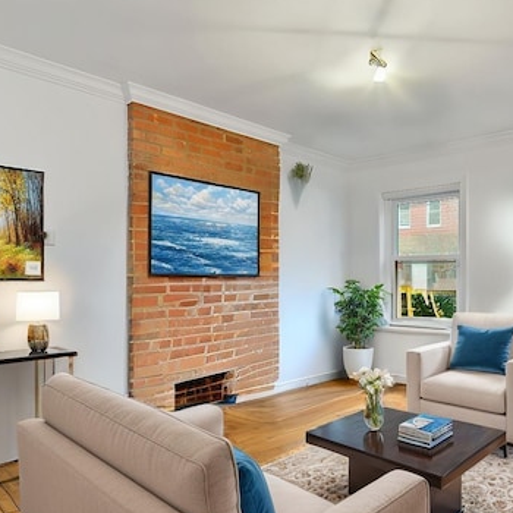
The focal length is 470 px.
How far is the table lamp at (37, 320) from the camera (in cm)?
279.1
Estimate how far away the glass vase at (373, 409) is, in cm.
243.2
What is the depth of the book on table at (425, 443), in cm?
228.1
